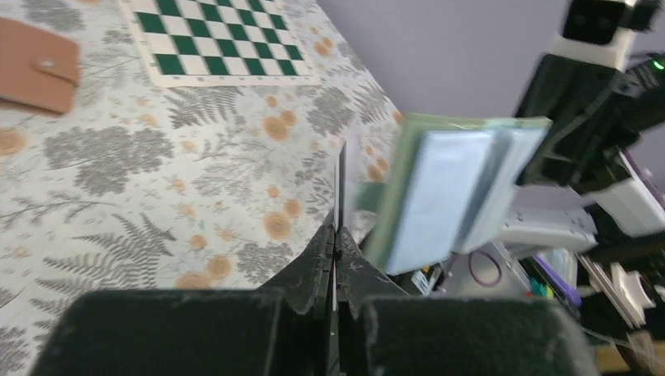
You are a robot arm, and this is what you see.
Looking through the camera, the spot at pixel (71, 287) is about 0.335 m away.
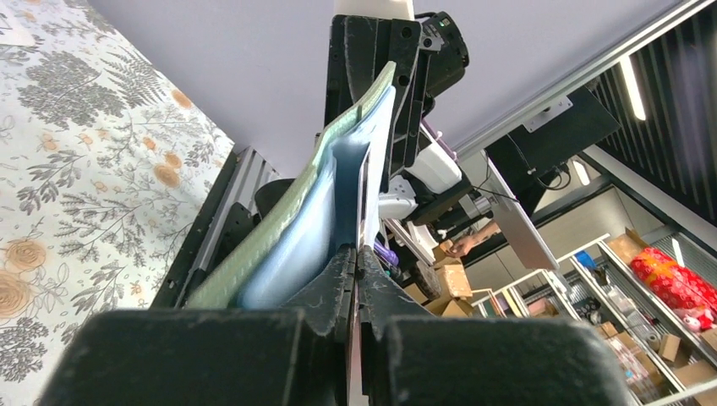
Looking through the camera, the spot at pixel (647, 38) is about 0.695 m away.
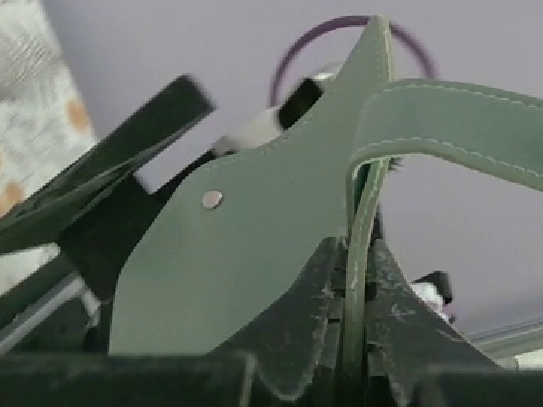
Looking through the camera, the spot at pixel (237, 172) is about 0.202 m away.
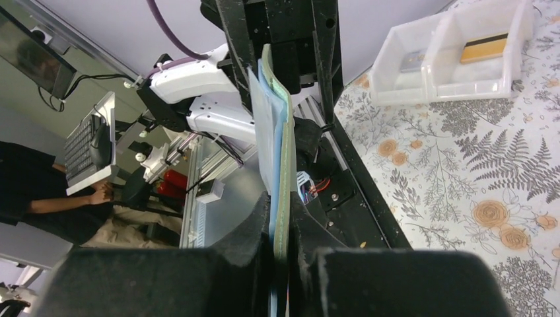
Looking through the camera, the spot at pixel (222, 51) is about 0.416 m away.
